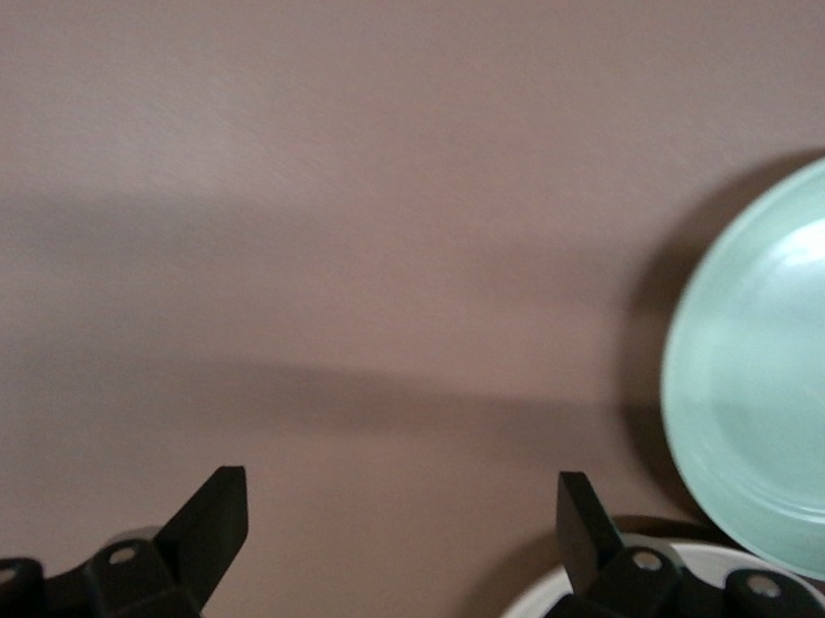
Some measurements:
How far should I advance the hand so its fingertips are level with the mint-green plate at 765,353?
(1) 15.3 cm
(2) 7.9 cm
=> (2) 7.9 cm
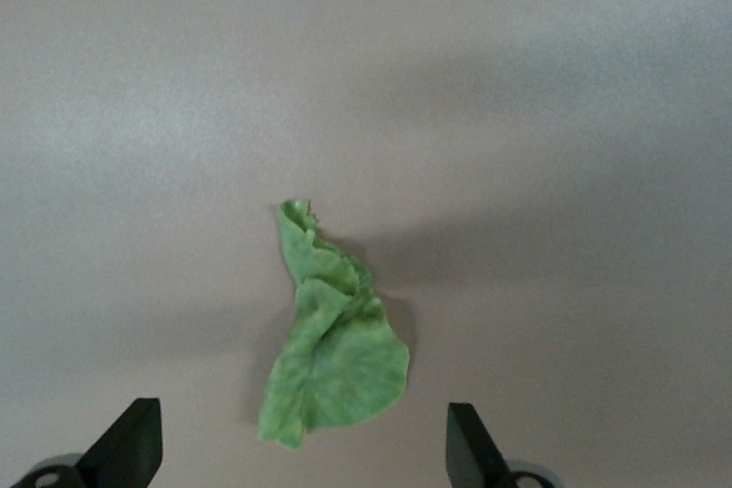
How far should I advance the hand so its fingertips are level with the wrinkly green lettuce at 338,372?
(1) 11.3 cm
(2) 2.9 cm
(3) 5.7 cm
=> (1) 11.3 cm
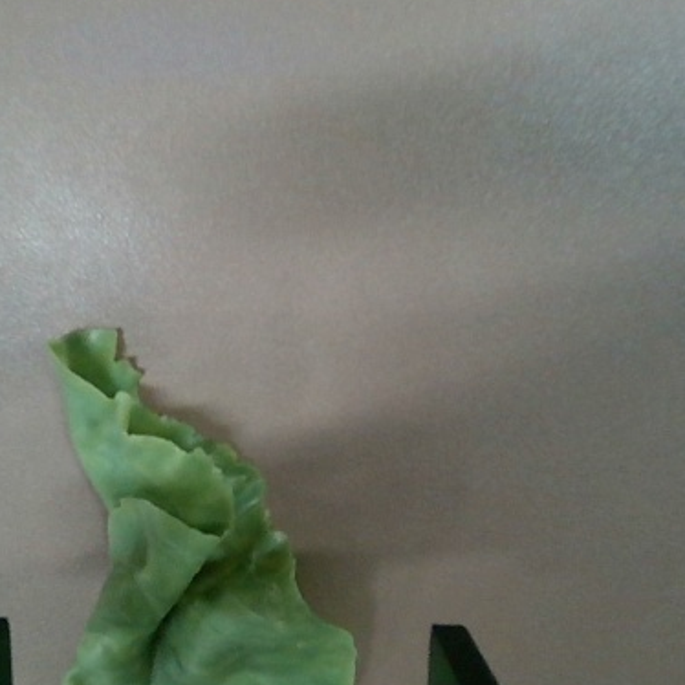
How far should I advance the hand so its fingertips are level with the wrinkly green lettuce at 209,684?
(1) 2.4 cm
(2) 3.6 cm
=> (1) 2.4 cm
